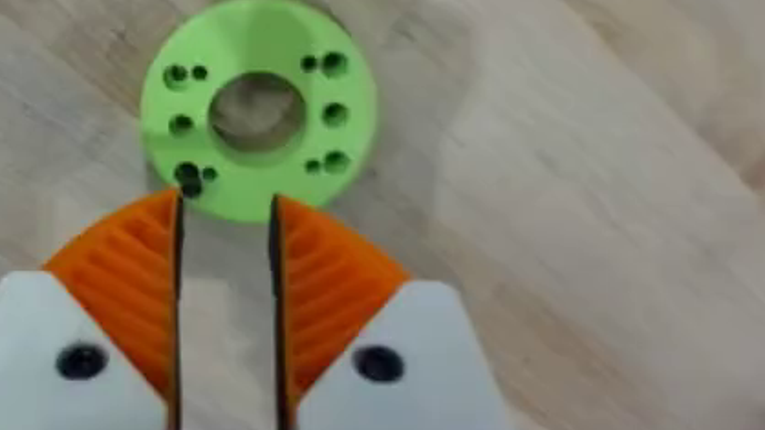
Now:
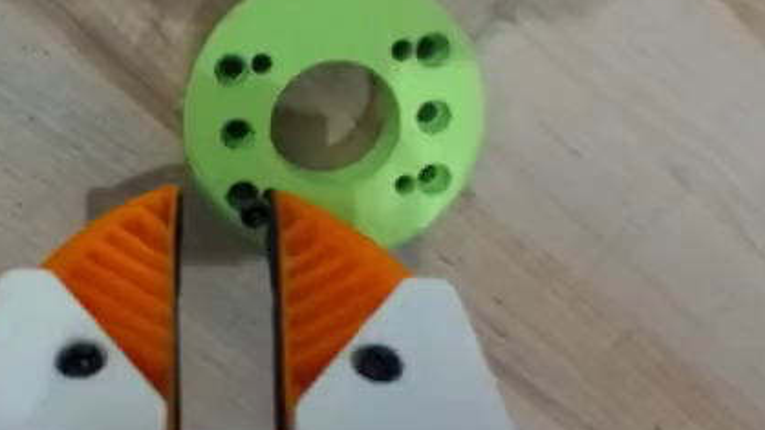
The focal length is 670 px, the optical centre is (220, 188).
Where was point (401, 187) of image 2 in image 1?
[310, 168]
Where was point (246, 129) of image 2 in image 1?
[188, 122]
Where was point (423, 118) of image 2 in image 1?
[328, 115]
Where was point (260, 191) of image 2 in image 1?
[201, 171]
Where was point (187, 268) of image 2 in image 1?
hidden
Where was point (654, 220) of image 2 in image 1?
[527, 197]
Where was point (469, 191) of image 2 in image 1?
[368, 170]
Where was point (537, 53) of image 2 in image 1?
[429, 63]
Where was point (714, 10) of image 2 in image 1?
[579, 30]
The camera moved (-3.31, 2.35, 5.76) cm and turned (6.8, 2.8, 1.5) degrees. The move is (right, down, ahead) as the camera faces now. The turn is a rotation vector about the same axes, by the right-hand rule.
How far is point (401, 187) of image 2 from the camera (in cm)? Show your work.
Same point in image 1: (310, 168)
Lens distortion: small
Without the rotation = (310, 168) rotated by (-6.8, -2.8, -1.5) degrees = (278, 246)
Shift in x = 278 - 401 = -123 px
Pixels from centre = 278 - 220 = 58 px
Depth = (focal length * move right - pixels from centre * move ahead) / shift = (670 * (-3.31) - 58 * 5.76) / (-123) = (-2217.7 - 334.08) / (-123) = -2551.78 / (-123) = 20.7 cm
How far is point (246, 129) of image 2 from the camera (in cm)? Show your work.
Same point in image 1: (188, 122)
Lens distortion: small
Without the rotation = (188, 122) rotated by (-6.8, -2.8, -1.5) degrees = (155, 203)
Shift in x = 155 - 246 = -91 px
Pixels from centre = 155 - 220 = -65 px
Depth = (focal length * move right - pixels from centre * move ahead) / shift = (670 * (-3.31) - (-65) * 5.76) / (-91) = (-2217.7 - (-374.4)) / (-91) = -1843.3 / (-91) = 20.3 cm
